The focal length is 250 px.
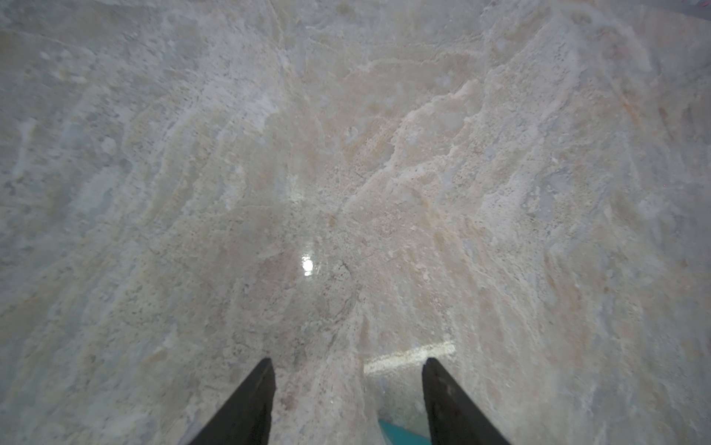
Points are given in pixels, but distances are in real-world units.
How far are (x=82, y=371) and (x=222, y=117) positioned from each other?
118 millimetres

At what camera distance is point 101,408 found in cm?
10.1

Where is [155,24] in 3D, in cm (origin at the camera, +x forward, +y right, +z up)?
(12.5, -9.8, 9.5)

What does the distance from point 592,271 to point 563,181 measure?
6.3 centimetres

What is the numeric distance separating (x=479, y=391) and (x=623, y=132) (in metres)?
0.228

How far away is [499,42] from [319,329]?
0.730ft

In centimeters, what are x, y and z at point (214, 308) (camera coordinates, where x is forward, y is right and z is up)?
(11.5, -6.3, -3.5)

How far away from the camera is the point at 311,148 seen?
0.137 m

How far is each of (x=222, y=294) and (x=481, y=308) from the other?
144 millimetres

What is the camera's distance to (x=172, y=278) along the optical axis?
4.44 inches

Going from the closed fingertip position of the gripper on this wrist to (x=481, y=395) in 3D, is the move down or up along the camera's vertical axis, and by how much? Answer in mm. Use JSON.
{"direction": "down", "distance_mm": 40}

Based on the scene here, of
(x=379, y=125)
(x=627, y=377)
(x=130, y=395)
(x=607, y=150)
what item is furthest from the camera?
(x=607, y=150)

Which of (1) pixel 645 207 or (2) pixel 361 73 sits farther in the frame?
(1) pixel 645 207

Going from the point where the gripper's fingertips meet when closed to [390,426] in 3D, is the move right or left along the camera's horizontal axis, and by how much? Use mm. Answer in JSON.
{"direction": "right", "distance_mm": 21}

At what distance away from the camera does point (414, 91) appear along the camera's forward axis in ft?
0.519

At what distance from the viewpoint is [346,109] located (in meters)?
0.145

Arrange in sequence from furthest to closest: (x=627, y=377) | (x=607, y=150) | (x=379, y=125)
(x=607, y=150), (x=627, y=377), (x=379, y=125)

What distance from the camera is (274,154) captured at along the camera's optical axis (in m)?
0.131

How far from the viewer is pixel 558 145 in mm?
183

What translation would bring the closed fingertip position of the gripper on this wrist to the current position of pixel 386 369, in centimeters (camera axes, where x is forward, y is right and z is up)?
(3.6, 1.9, -2.0)

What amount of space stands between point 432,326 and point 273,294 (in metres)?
0.088

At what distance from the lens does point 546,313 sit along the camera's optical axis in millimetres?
162

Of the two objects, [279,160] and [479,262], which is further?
[479,262]

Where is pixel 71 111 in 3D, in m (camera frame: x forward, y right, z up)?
(0.112, -0.125, 0.049)

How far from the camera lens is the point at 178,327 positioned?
0.363 feet

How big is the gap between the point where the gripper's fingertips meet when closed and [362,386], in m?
0.041
